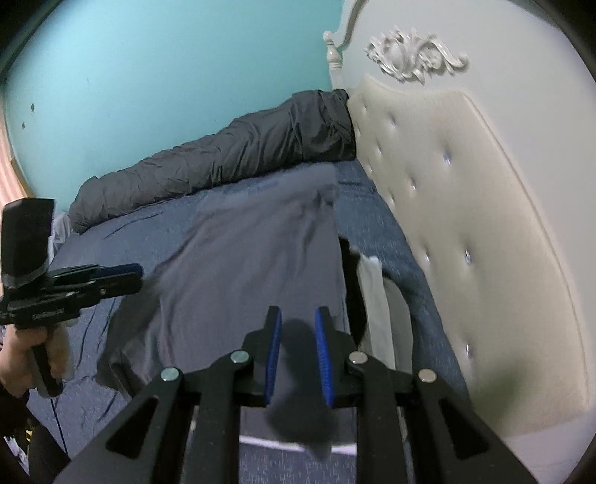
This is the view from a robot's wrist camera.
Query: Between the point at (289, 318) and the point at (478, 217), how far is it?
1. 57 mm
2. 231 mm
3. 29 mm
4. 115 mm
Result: 2.
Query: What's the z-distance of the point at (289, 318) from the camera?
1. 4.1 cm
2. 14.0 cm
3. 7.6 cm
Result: 2.
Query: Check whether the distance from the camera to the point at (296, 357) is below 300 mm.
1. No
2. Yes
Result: 2.
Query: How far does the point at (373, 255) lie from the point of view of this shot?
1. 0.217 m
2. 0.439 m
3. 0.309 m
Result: 2.
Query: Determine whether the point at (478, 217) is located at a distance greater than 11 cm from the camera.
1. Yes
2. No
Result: 1.
